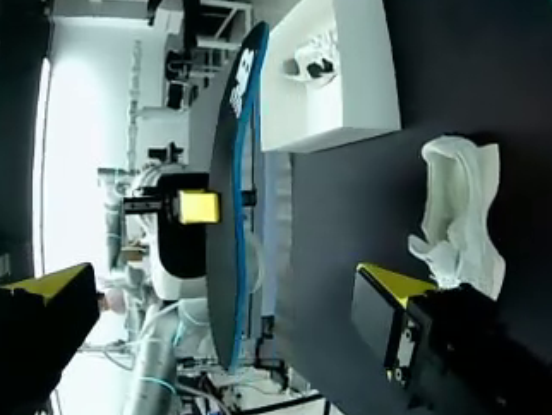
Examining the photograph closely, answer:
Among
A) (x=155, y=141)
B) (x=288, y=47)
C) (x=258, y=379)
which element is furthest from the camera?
(x=155, y=141)

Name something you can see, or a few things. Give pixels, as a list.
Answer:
- shoe (458,211)

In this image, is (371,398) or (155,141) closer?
(371,398)

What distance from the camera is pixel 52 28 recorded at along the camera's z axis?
3.914 meters

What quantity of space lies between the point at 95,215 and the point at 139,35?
2.634 m

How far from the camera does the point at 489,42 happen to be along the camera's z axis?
439mm

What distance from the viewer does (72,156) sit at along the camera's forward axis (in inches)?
167.52

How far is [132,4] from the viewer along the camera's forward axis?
13.778 feet

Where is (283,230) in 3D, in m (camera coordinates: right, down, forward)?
(0.026, 0.075, 1.161)

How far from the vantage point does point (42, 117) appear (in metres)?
3.913

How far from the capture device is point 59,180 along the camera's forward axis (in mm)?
4214

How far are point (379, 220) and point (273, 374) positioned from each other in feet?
5.764

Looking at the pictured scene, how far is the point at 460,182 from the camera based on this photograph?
0.491 meters

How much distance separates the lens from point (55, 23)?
3.959 meters

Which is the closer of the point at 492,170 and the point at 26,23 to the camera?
the point at 492,170

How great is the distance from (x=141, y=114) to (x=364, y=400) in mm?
3790

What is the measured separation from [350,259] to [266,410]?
5.260ft

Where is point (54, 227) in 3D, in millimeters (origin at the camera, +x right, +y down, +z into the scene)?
(-2965, 384, 4236)
